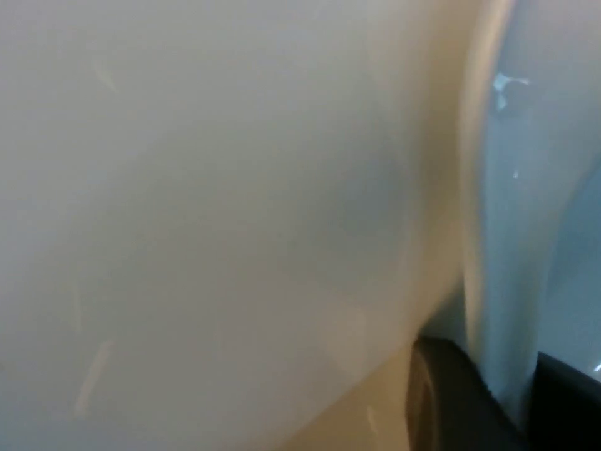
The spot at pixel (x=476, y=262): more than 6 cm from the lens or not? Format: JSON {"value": true}
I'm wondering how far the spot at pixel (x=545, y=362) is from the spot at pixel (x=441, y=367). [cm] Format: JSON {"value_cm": 1.6}
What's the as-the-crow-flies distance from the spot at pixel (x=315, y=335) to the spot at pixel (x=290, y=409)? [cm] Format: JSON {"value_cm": 1.6}
